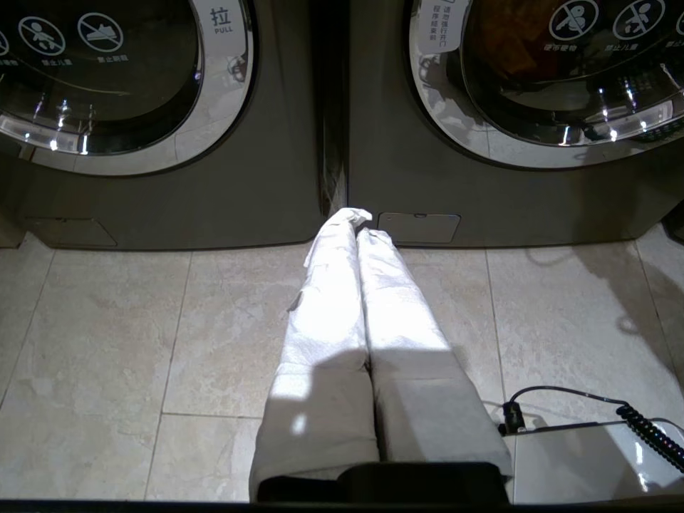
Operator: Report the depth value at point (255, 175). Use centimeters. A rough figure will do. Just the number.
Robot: 85
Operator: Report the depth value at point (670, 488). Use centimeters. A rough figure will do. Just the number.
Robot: 63
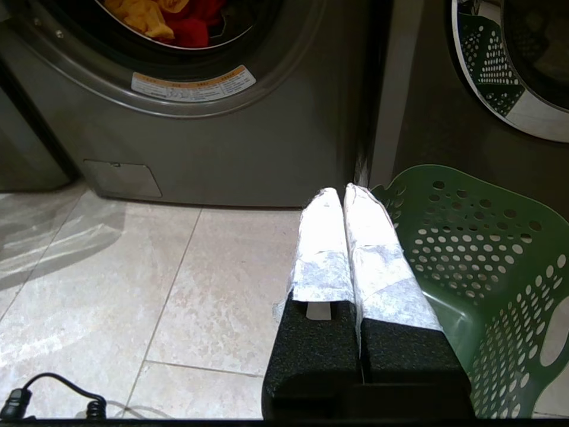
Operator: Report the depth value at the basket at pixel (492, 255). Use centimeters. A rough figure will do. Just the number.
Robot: 65
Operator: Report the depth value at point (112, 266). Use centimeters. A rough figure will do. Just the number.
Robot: 91
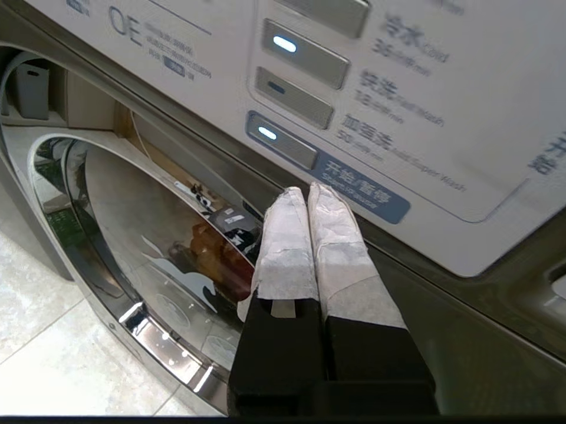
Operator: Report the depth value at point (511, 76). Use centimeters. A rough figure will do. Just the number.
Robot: 10
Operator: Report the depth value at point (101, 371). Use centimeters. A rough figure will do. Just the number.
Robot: 87
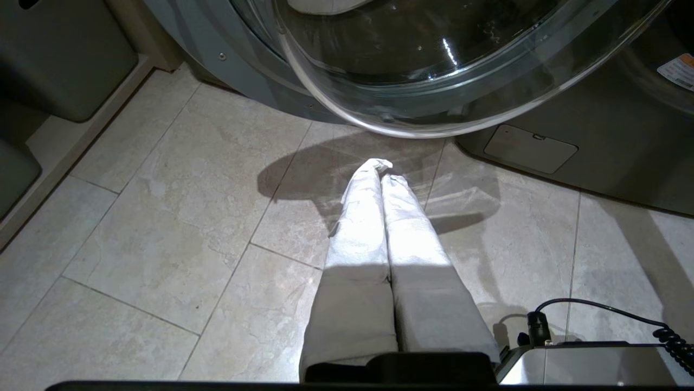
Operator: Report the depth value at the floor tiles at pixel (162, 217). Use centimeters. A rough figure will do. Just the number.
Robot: 82
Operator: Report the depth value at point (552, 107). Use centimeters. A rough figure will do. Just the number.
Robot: 66
